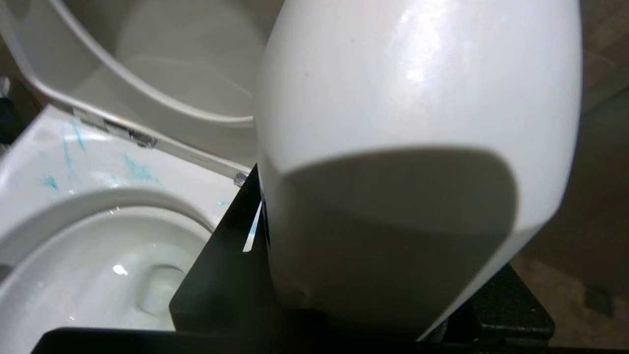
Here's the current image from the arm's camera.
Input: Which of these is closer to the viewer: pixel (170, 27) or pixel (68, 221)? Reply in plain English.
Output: The closer one is pixel (170, 27).
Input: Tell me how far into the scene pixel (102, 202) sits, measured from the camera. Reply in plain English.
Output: It's roughly 0.402 m from the lens.
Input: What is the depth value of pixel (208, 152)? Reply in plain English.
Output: Roughly 0.402 m from the viewpoint.
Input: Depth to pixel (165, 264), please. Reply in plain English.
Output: Depth: 0.494 m.
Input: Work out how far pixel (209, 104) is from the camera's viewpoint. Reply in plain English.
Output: It's 0.333 m away.
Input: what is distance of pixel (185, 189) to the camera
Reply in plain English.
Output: Estimated at 0.417 m.
